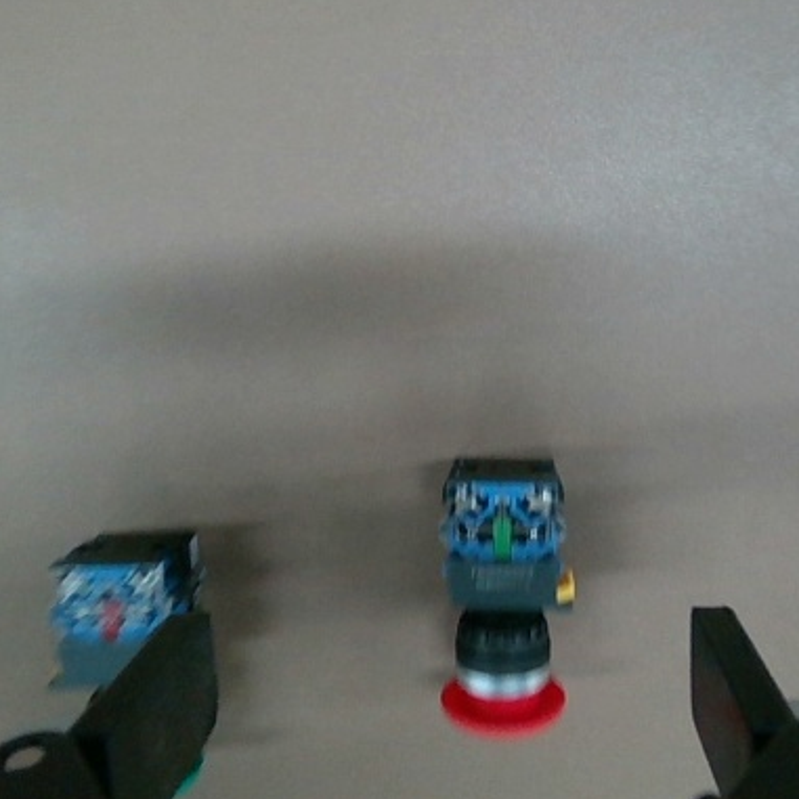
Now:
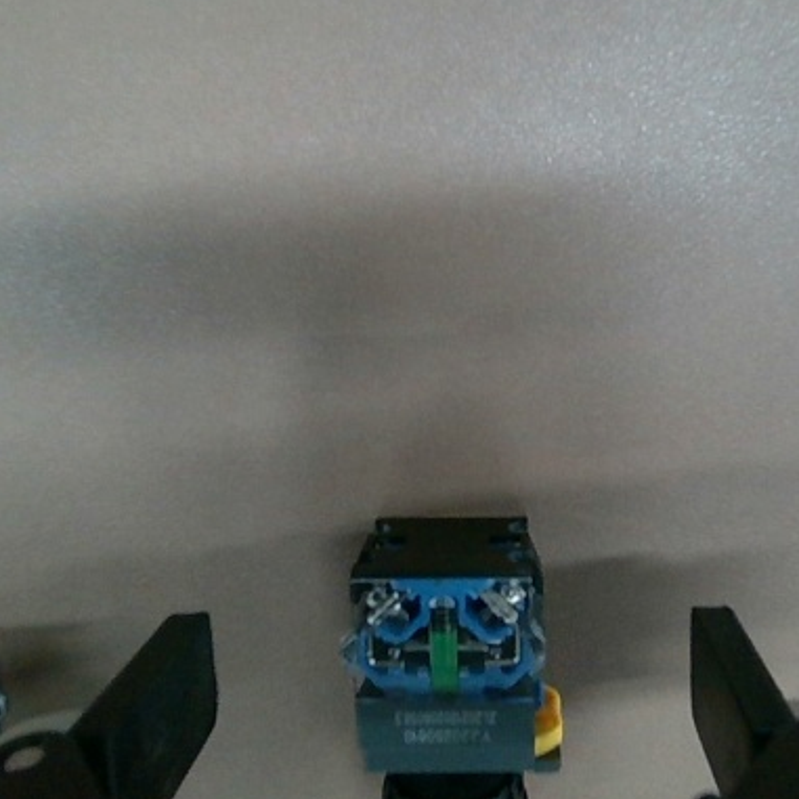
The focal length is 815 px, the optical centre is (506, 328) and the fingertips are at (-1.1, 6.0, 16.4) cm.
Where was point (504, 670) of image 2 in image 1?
[539, 544]
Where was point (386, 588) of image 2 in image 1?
[467, 490]
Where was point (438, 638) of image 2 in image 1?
[499, 524]
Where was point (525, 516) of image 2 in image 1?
[554, 458]
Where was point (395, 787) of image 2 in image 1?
[468, 620]
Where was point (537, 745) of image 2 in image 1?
[559, 596]
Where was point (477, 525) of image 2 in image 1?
[523, 463]
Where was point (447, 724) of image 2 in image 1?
[503, 577]
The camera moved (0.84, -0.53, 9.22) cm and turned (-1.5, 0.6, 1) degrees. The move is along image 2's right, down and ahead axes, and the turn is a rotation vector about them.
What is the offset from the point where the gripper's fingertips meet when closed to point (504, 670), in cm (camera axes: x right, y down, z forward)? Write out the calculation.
Match in image 1: (539, 544)
Lens distortion: small
With the camera's turn undone = (539, 544) rotated by (1.5, -0.6, -1) degrees = (534, 521)
Disparity in y = 521 - 670 = -149 px
Pixels from centre = 521 - 328 = 193 px
Depth = (focal length × move down - pixels from centre × move ahead) / disparity = (815 × (-0.53) - 193 × 9.22) / (-149) = (-431.95 - 1779.46) / (-149) = -2211.41 / (-149) = 14.8 cm
Right of the camera = (x - centre x) × depth / focal length = (504 - 506) × 14.8 / 815 = 0.0 cm
Down from the camera = (y - centre y) × depth / focal length = (670 - 328) × 14.8 / 815 = 6.2 cm
Offset = (right, down, depth) - fingertips = (0.0, 6.2, 14.8) - (-1.1, 6.0, 16.4) = (1.1, 0.2, -1.6) cm
Between the fingers? yes
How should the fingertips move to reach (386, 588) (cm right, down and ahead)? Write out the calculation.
Match in image 1: (467, 490)
Lens distortion: small
With the camera's turn undone = (467, 490) rotated by (1.5, -0.6, -1) degrees = (461, 469)
Disparity in y = 469 - 588 = -119 px
Pixels from centre = 469 - 328 = 141 px
Depth = (focal length × move down - pixels from centre × move ahead) / disparity = (815 × (-0.53) - 141 × 9.22) / (-119) = (-431.95 - 1300.02) / (-119) = -1731.97 / (-119) = 14.6 cm
Right of the camera = (x - centre x) × depth / focal length = (386 - 506) × 14.6 / 815 = -2.1 cm
Down from the camera = (y - centre y) × depth / focal length = (588 - 328) × 14.6 / 815 = 4.7 cm
Offset = (right, down, depth) - fingertips = (-2.1, 4.7, 14.6) - (-1.1, 6.0, 16.4) = (-1.0, -1.3, -1.8) cm
Between the fingers? maybe
